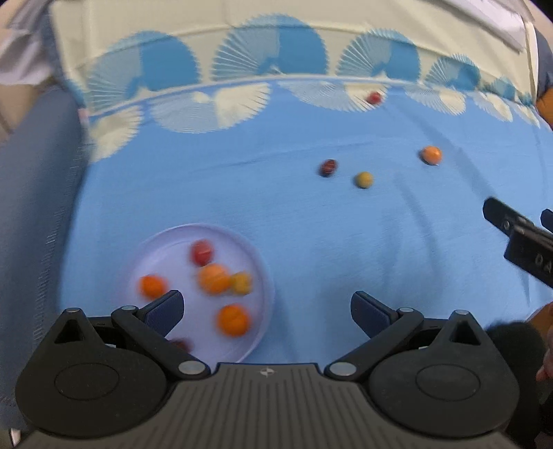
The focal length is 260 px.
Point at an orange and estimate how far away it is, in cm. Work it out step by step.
Position in the image: (233, 318)
Edges: (216, 320), (250, 320)
Size in the image = 250 - 216 = 34 px
Real size ≈ 3.7 cm
Distance from the camera = focal length × real size / size in the image = 260 × 3.7 / 34 = 28.3 cm
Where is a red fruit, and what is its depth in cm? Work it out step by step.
Position in the image: (202, 250)
Edges: (190, 252), (213, 252)
Size in the image = 213 - 190 = 23 px
Real size ≈ 2.9 cm
Distance from the camera = focal length × real size / size in the image = 260 × 2.9 / 23 = 32.8 cm
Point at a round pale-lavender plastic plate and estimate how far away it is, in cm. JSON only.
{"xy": [164, 255], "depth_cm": 32.5}
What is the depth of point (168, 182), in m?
0.406
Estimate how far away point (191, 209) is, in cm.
37.5
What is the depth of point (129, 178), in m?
0.416
